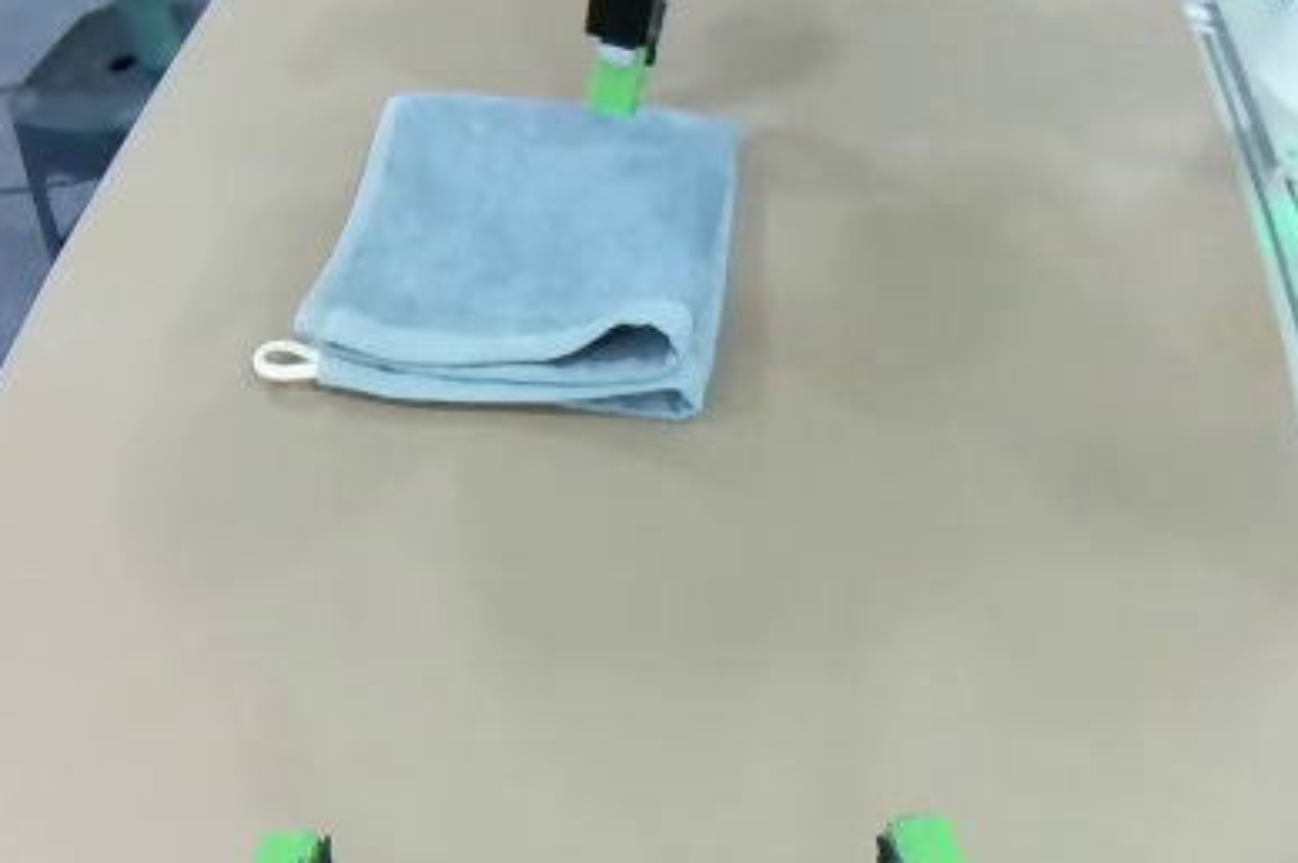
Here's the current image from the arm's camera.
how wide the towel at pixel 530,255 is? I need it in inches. 7.0
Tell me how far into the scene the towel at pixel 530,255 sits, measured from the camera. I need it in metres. 0.539
